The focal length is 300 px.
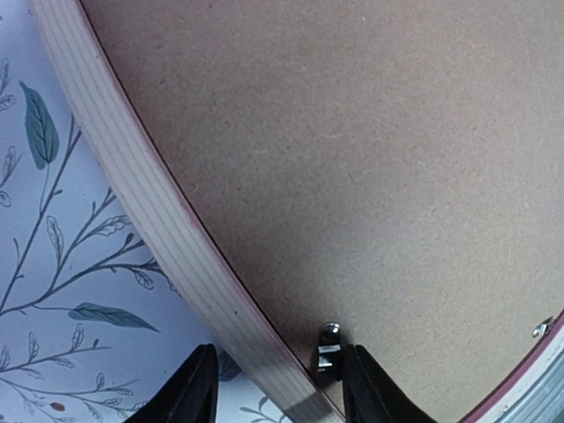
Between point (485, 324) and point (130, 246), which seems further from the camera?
point (485, 324)

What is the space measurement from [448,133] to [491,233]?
47 millimetres

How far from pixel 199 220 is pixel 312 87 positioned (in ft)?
0.172

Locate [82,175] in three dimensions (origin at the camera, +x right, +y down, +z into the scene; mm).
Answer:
(-65, -10, 84)

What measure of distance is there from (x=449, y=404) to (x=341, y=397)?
72mm

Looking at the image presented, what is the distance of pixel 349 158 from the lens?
9.1cm

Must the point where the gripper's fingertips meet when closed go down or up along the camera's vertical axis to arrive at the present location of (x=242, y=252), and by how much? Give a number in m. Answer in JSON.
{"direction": "up", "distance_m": 0.038}

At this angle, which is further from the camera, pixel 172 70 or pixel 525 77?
pixel 525 77

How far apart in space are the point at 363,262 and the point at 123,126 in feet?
0.271

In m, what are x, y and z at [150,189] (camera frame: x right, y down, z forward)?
(-0.033, -0.005, 0.071)

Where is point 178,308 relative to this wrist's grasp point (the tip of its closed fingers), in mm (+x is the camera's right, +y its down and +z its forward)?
(-35, -17, 1)

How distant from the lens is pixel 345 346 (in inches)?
3.81

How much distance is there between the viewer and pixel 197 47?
0.257ft

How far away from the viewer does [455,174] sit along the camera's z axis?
9.7 cm

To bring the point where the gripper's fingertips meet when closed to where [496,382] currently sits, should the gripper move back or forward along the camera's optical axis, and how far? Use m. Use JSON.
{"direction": "forward", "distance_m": 0.027}

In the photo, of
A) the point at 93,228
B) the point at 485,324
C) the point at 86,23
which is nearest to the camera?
the point at 86,23

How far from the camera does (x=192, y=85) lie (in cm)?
8.0

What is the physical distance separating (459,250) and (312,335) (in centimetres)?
6.5

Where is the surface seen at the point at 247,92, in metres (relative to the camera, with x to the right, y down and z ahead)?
(-0.009, -0.034, 0.083)

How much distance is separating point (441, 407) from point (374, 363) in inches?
3.38

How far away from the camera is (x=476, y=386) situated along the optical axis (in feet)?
0.385

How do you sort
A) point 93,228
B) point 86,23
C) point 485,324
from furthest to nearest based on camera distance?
point 485,324, point 93,228, point 86,23

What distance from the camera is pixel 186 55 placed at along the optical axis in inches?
3.08

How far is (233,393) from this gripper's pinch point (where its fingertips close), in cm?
2.9

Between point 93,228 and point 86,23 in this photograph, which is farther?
point 93,228

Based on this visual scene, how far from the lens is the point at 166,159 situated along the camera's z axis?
8.2 cm

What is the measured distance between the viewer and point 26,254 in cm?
8.2
